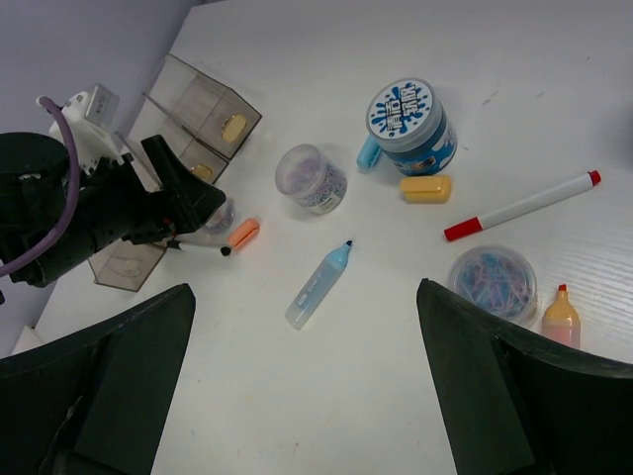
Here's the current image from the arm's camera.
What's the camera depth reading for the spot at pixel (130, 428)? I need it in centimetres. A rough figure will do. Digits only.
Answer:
10
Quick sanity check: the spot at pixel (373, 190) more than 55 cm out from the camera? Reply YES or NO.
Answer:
NO
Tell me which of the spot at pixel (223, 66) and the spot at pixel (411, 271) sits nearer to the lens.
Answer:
spot at pixel (411, 271)
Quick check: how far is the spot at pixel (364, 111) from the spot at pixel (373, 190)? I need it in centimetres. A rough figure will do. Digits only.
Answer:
10
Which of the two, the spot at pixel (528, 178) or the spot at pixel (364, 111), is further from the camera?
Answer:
spot at pixel (364, 111)
